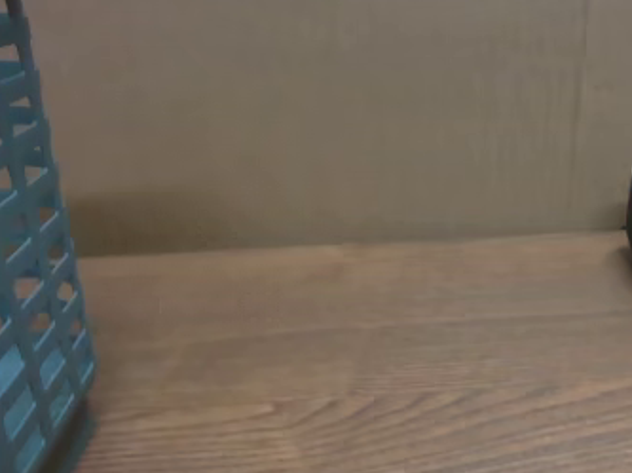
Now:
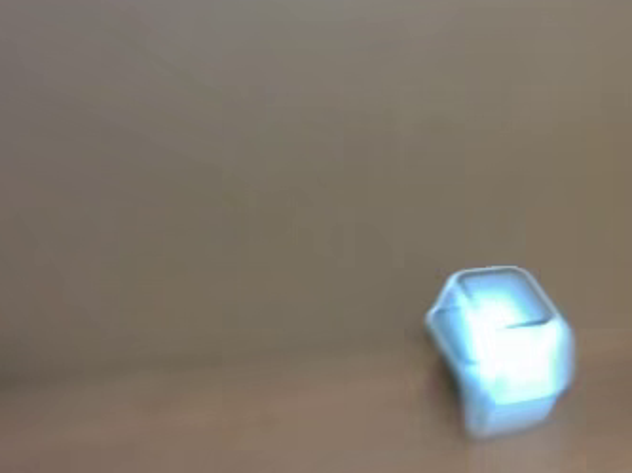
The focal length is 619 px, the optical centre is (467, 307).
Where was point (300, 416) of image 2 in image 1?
[475, 293]
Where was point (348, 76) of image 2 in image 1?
out of view
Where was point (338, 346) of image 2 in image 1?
[512, 229]
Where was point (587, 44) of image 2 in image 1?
out of view
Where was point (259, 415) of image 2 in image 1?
[435, 288]
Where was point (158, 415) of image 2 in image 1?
[342, 280]
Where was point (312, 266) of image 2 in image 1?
[492, 143]
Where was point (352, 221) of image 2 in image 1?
[536, 95]
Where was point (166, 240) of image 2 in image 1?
[353, 109]
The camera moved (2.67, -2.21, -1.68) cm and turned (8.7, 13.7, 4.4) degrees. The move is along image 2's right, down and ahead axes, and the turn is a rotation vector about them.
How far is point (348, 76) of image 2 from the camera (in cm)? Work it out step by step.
Match in image 1: out of view, so can't triangulate
Estimated depth ≈ 56.0 cm
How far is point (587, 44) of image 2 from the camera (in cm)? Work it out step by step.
Match in image 1: out of view, so can't triangulate
Estimated depth ≈ 62.6 cm
